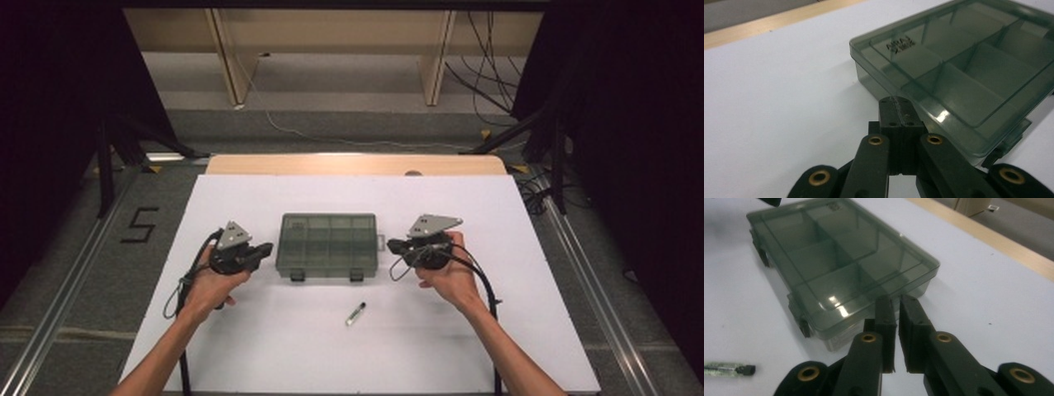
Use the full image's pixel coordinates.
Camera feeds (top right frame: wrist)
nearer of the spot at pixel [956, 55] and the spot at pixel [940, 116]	the spot at pixel [940, 116]
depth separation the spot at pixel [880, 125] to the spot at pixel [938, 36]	11 centimeters
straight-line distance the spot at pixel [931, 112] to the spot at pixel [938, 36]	12 centimeters
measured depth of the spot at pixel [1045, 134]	15 centimeters
